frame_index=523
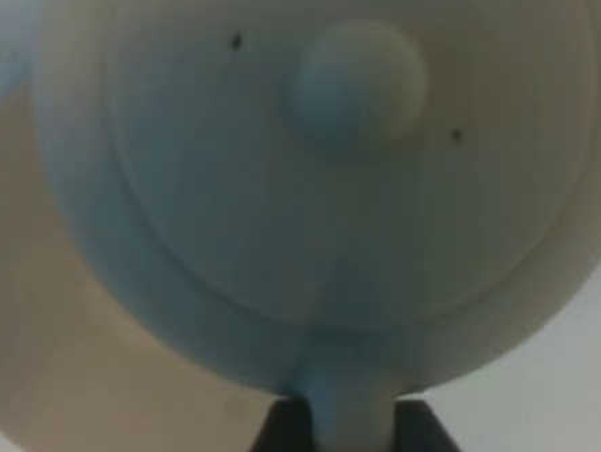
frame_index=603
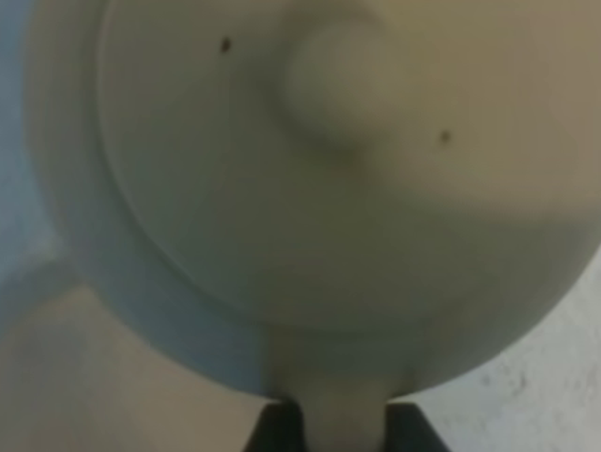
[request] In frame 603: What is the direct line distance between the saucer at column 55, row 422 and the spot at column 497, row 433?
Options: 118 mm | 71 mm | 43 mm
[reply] 118 mm
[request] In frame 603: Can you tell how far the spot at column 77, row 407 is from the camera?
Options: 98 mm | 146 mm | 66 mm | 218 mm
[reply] 218 mm
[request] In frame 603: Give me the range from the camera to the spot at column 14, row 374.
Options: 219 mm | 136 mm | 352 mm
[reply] 219 mm
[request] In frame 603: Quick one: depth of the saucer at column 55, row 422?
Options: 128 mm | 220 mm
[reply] 220 mm
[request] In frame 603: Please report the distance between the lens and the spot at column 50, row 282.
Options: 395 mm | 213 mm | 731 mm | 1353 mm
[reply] 213 mm
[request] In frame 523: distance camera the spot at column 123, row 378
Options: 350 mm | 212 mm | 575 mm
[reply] 212 mm
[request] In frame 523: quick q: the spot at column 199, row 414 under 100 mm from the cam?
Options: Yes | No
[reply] No
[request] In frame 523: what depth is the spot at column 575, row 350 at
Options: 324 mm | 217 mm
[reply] 217 mm
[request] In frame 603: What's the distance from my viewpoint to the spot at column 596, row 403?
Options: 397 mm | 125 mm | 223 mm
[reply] 223 mm
